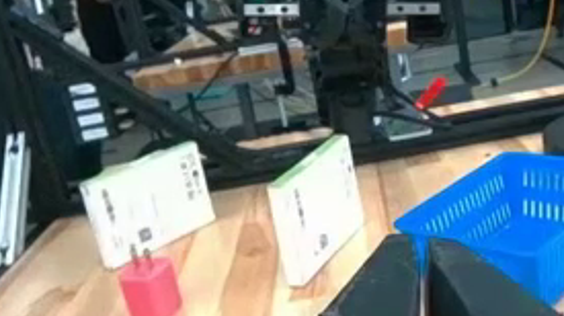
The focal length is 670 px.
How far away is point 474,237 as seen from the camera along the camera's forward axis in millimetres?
503

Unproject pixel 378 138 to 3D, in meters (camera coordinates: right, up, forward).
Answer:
(0.114, 0.023, 0.774)

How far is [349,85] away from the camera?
2.444ft

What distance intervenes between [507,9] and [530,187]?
14.848 feet

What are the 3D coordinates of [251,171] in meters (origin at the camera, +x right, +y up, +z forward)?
(-0.032, -0.015, 0.786)

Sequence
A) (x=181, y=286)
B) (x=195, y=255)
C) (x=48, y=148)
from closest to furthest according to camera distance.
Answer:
(x=181, y=286) → (x=195, y=255) → (x=48, y=148)

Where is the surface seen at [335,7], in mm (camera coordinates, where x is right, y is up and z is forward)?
(47, 129, 573)

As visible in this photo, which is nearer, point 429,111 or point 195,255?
point 195,255

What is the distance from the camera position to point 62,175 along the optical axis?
80.9cm

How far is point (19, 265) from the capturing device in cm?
69.7

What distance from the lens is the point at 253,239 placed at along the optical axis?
63.1cm

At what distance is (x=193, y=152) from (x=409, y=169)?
22.8 cm

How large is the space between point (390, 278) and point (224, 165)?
716mm

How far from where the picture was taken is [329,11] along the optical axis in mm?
577

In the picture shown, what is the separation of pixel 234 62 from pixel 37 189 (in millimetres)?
1087

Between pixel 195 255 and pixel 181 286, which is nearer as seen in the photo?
pixel 181 286

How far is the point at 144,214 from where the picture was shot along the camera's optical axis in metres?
0.64

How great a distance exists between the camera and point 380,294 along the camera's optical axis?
81 millimetres

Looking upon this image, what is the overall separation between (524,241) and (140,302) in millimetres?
297

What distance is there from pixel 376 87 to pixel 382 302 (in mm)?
681

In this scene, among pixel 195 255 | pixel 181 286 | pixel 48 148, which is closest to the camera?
pixel 181 286

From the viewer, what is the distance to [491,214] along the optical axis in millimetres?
517
